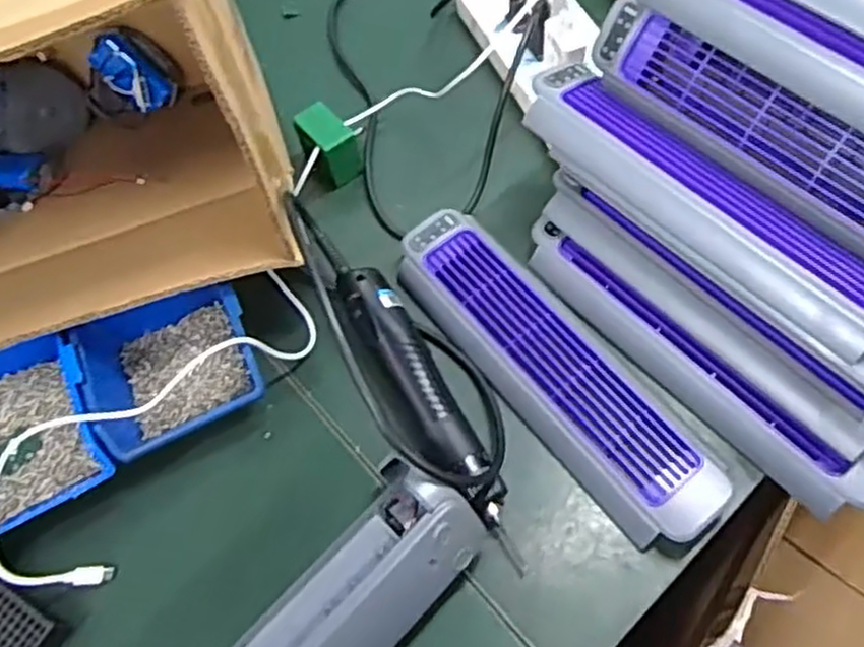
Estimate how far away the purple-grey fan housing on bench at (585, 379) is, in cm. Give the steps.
Edge pixels: (417, 224), (701, 536)
True span parallel to the image plane ~ 30.8 cm
Span in the image = sqrt((701 - 417)**2 + (536 - 224)**2) = 422 px
Focal length ~ 770 px
Depth = focal length * true span / span in the image = 770 * 30.8 / 422 = 56.2 cm
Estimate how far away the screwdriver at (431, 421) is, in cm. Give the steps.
Edge pixels: (343, 325), (526, 566)
True span parallel to the image plane ~ 21.1 cm
Span in the image = sqrt((526 - 343)**2 + (566 - 325)**2) = 303 px
Depth = focal length * true span / span in the image = 770 * 21.1 / 303 = 53.6 cm
